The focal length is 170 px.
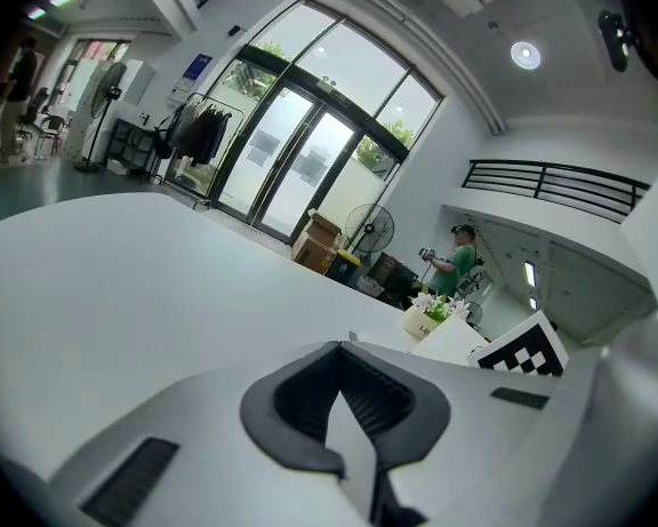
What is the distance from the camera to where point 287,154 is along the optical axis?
243.4 cm

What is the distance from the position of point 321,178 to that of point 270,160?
0.88 meters

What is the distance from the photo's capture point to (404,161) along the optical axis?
2704mm

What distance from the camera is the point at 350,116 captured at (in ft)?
7.52

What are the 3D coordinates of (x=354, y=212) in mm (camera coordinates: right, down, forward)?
(461, -932, 3020)

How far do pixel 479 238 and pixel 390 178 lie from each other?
2.98 metres

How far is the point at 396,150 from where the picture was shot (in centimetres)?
264.5

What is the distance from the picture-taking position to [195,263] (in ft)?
0.84

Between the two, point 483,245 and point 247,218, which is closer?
point 247,218

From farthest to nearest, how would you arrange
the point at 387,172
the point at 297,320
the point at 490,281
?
the point at 490,281 → the point at 387,172 → the point at 297,320

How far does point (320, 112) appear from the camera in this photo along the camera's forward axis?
7.367 ft

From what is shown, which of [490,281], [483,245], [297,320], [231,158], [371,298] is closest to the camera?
[297,320]

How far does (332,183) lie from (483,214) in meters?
2.63

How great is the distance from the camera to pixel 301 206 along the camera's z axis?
2.82 m

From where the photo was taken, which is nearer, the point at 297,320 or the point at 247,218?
the point at 297,320

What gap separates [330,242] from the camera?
2633mm

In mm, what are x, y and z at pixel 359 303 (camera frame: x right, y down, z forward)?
(90, 120, 502)

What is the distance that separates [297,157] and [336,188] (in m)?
0.82

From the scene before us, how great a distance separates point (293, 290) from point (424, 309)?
1.279ft

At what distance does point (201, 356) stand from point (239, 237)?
13.57 inches

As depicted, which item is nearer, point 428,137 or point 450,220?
point 428,137

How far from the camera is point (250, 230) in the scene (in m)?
2.63

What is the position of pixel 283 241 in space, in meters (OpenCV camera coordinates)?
(-0.796, -0.381, 2.986)
